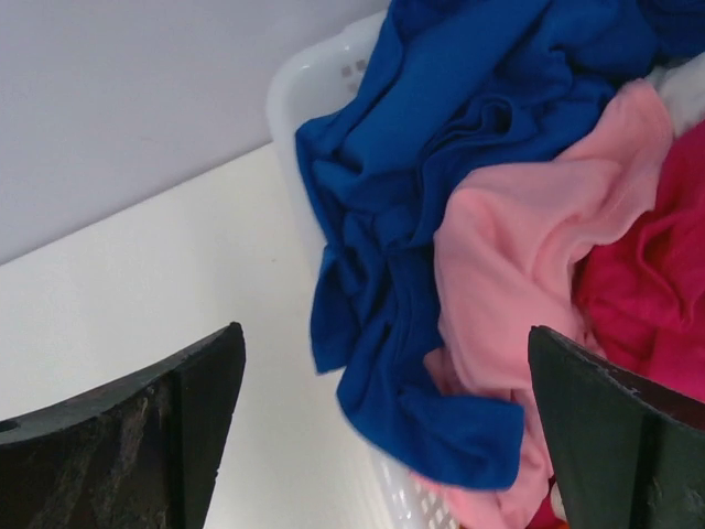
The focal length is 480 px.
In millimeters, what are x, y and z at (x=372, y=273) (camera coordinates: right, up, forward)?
(11, -5, 250)

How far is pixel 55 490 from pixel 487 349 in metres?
0.181

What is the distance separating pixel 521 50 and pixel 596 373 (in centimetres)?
19.7

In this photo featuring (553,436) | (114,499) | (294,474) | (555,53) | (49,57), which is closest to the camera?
(114,499)

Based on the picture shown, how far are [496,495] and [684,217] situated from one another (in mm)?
160

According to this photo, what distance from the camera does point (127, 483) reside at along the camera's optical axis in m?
0.086

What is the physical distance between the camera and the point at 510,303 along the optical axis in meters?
0.206

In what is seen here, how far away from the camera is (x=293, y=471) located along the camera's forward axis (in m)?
0.352

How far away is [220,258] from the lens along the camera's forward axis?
0.398 m

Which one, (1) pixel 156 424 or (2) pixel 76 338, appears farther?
(2) pixel 76 338

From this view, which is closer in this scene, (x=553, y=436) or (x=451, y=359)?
(x=553, y=436)

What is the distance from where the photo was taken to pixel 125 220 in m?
0.425

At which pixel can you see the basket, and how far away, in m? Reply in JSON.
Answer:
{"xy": [300, 83], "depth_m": 0.294}

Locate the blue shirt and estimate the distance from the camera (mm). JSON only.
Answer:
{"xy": [459, 99], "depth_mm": 245}

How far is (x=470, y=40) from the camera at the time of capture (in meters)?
0.242

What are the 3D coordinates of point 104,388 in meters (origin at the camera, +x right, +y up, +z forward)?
(-0.048, -0.024, 0.097)

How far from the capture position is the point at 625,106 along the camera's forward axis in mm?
226

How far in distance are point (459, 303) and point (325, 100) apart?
0.160m

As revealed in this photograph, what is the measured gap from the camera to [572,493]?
10.8 centimetres
